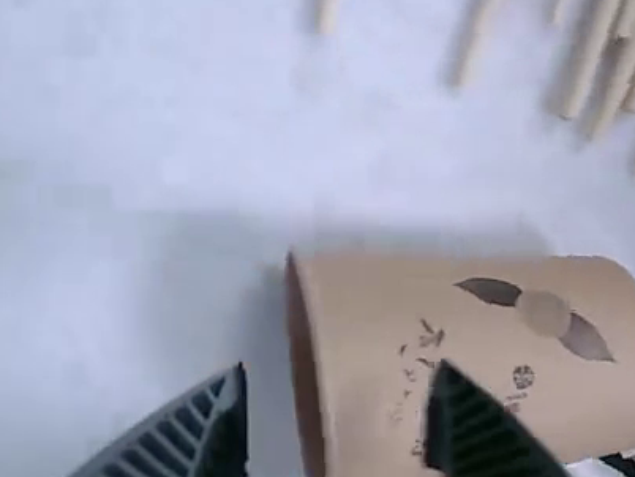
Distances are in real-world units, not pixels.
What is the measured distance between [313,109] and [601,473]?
15.0cm

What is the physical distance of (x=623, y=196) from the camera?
8.66 inches

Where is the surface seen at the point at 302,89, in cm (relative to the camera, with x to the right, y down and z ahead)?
(-0.4, -4.3, 20.7)

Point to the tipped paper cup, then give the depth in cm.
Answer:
(574, 387), 17.9 cm

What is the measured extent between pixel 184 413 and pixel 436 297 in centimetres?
8.1

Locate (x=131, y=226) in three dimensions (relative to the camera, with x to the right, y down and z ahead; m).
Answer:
(-0.058, -0.004, 0.220)

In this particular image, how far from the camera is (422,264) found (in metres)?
0.187

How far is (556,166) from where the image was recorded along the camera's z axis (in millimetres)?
216

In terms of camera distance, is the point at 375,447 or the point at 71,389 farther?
the point at 71,389

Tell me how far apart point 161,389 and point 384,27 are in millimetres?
137

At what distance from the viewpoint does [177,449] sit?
0.349 ft

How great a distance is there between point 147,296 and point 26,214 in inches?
1.77

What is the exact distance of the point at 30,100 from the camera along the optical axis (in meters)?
0.206

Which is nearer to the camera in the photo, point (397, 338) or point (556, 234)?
point (397, 338)

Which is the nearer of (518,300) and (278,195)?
(518,300)

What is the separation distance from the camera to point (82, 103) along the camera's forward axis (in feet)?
0.677

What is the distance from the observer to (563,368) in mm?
178

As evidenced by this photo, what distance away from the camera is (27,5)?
0.197 meters
